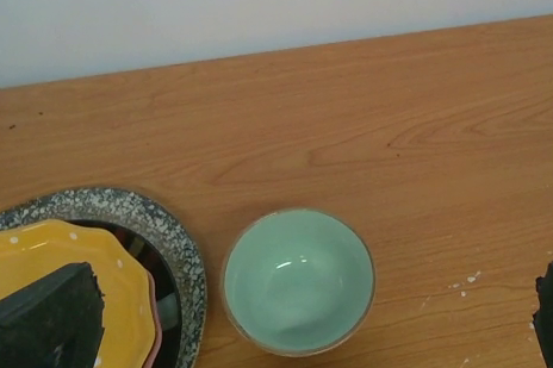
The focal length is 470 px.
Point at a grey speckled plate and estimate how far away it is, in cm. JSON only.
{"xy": [126, 209], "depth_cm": 45.9}
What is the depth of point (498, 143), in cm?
52.5
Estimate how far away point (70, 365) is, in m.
0.08
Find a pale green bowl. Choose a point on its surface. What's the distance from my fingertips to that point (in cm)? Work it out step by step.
Where the fingertips would meet: pixel (316, 292), depth ≈ 9.5 cm
Pale green bowl: pixel (298, 269), depth ≈ 40.5 cm
Forward = object depth - fingertip depth = 40.5 - 9.5 = 31.0 cm
Right of the fingertips ≈ -1.1 cm
Down from the fingertips ≈ 9.4 cm
Total distance = sqrt(forward^2 + right^2 + down^2) = sqrt(31.0^2 + (-1.1)^2 + 9.4^2) = 32.4 cm
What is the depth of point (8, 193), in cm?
49.3
